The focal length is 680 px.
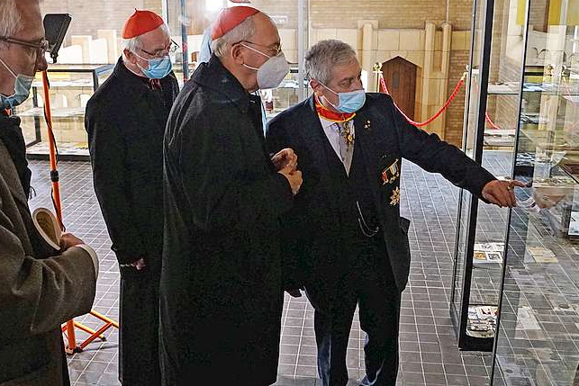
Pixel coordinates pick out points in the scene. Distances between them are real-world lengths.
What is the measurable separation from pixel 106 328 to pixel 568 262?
307cm

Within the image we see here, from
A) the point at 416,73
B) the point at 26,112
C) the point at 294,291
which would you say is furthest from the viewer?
the point at 416,73

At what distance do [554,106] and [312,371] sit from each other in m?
2.17

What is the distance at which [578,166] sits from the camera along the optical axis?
2289 millimetres

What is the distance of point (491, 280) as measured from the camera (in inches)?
175

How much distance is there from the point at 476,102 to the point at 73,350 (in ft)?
9.34

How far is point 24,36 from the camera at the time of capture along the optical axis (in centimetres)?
162

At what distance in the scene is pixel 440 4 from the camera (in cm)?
1242

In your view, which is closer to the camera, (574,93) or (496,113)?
(574,93)

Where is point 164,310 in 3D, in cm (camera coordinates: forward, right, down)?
(255, -48, 45)

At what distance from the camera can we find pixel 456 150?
10.1 feet

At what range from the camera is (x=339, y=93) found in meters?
2.92

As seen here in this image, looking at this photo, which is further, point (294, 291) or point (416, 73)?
point (416, 73)

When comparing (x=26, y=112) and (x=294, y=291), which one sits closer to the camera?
(x=294, y=291)

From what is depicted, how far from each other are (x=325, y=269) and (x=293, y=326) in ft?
5.60

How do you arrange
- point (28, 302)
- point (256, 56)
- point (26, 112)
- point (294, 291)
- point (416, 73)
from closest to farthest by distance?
1. point (28, 302)
2. point (256, 56)
3. point (294, 291)
4. point (26, 112)
5. point (416, 73)

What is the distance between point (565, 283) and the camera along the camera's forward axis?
242cm

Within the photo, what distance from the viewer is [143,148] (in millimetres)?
3166

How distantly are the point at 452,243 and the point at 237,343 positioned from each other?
13.5 ft

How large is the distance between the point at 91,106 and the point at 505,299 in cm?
209

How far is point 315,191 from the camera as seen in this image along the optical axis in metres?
2.97

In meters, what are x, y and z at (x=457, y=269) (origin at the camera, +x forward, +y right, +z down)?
(4.85, 1.17, 0.54)

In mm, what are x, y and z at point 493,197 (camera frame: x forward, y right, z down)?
(2924, 853, 18)
